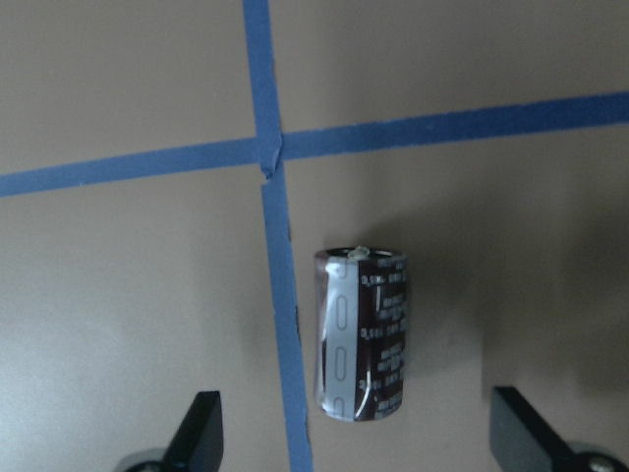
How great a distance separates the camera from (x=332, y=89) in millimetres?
162

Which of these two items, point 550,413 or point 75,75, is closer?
point 550,413

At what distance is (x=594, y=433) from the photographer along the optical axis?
151 millimetres

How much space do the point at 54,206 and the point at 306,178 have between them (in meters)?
0.116

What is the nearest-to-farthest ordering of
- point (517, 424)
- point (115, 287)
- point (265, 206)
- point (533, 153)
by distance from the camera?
point (517, 424) < point (533, 153) < point (265, 206) < point (115, 287)

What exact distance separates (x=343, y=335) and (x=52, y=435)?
166 mm

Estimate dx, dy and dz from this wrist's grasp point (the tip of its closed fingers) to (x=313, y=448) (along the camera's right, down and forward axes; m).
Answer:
(-0.014, 0.026, 0.019)

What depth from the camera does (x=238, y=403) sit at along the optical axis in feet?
0.610

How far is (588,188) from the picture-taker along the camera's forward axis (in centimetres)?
14.4

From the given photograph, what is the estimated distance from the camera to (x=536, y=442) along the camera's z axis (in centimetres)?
11.5

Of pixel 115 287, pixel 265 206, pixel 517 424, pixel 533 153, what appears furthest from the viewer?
pixel 115 287

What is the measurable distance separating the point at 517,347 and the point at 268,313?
9.1 centimetres

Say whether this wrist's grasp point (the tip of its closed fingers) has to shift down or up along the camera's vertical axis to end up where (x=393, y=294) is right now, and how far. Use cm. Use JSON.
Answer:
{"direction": "up", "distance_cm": 4.0}

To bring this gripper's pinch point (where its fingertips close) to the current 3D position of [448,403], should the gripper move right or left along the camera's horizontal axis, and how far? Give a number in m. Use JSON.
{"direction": "right", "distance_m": 0.035}

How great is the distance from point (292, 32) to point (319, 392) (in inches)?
4.94

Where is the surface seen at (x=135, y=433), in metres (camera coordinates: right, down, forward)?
(-0.082, 0.088, 0.202)

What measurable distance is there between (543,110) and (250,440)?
0.164m

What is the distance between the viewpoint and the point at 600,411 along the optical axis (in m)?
0.150

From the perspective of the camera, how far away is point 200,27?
0.172 metres

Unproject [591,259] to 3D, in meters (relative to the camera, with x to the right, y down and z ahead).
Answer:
(0.087, 0.008, 0.146)

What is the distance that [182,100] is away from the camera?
0.178 m

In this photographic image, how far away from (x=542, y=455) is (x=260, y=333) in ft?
0.343

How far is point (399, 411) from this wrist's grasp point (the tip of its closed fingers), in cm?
2.1

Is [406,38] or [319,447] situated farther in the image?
[319,447]

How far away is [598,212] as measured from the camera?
144 millimetres

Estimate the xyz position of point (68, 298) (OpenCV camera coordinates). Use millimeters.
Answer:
(-112, 28, 203)
